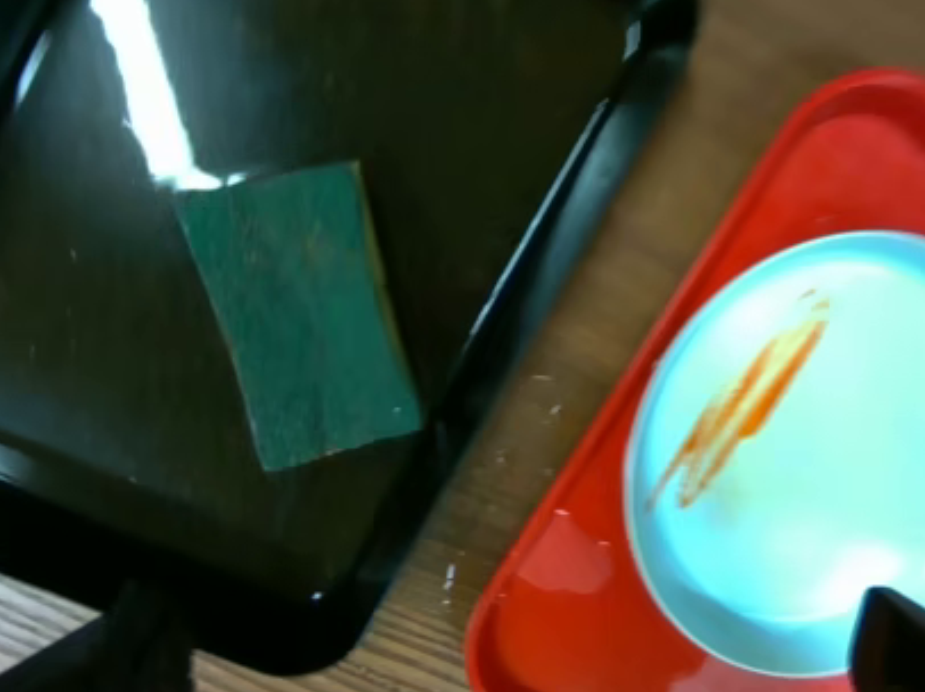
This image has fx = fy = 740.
From the camera's view, does the green sponge sit to the right or to the left of the black tray @ (21, 415)? right
In this photo, would you say the black tray @ (21, 415) is down or up from the green sponge? down
Does the green sponge measure less than 33 mm in width? Write 1 for yes and 0 for no. 0
